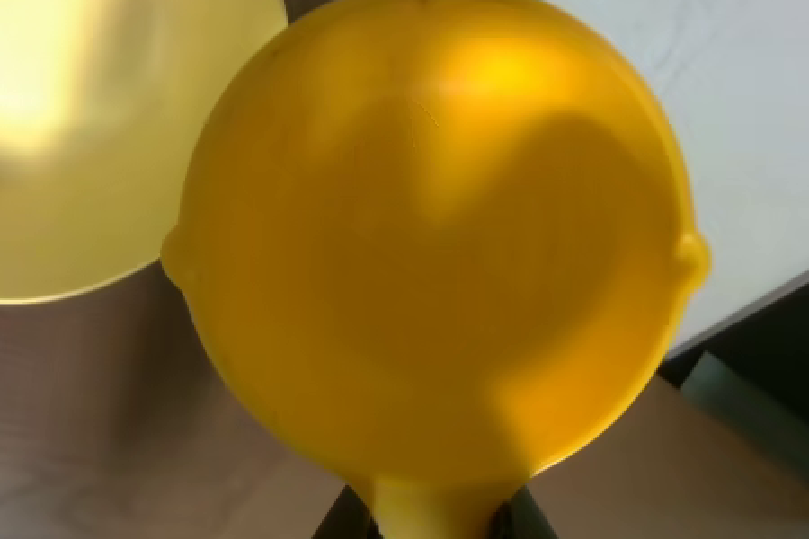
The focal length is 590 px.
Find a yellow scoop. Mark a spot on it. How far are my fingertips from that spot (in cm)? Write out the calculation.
Where the fingertips would meet: at (436, 510), depth ~ 9.5 cm
Yellow scoop: at (435, 259), depth ~ 10.0 cm
Forward = object depth - fingertip depth = 10.0 - 9.5 = 0.5 cm
Right of the fingertips ~ 0.0 cm
Down from the fingertips ~ -4.1 cm
Total distance = sqrt(forward**2 + right**2 + down**2) = sqrt(0.5**2 + 0.0**2 + (-4.1)**2) = 4.1 cm
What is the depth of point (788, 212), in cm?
50.3
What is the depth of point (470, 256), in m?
0.10
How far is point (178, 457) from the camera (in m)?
0.57
